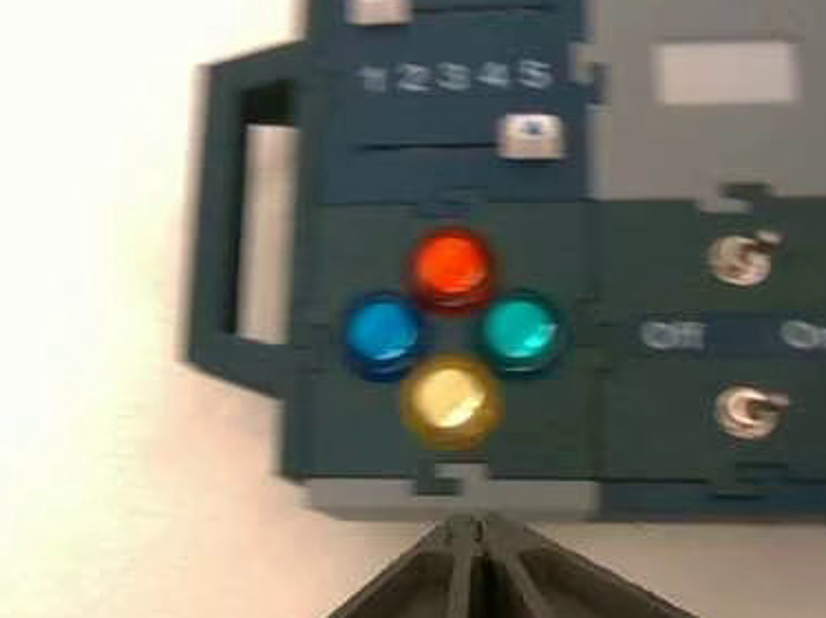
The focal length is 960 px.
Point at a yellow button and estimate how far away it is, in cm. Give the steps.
Location: (453, 396)
Opposite edges: (403, 402), (500, 402)
Apparent size = 500 − 403 = 97 px
True size ≈ 3.3 cm
Distance = focal length × true size ÷ apparent size = 960 × 3.3 ÷ 97 = 32.7 cm
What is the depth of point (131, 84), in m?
0.470
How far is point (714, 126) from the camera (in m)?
0.345
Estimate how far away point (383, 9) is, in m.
0.361
